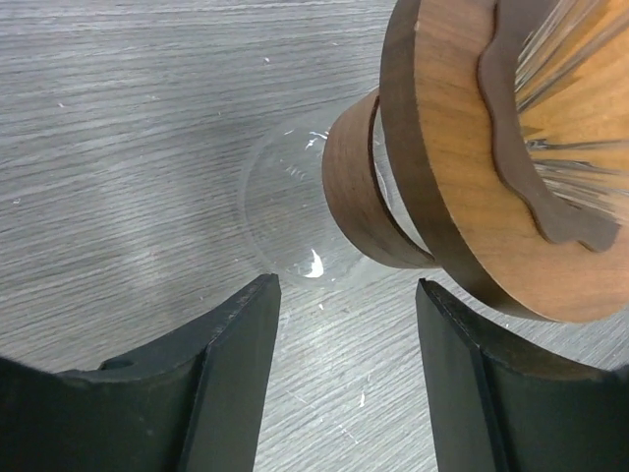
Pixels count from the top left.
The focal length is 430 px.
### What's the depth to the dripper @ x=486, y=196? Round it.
8cm

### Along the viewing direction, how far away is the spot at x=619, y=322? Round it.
34cm

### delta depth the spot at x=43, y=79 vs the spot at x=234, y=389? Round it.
8cm

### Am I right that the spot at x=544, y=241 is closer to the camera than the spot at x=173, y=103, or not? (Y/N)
Y

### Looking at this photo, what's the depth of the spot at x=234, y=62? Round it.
21cm

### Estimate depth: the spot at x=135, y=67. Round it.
19cm

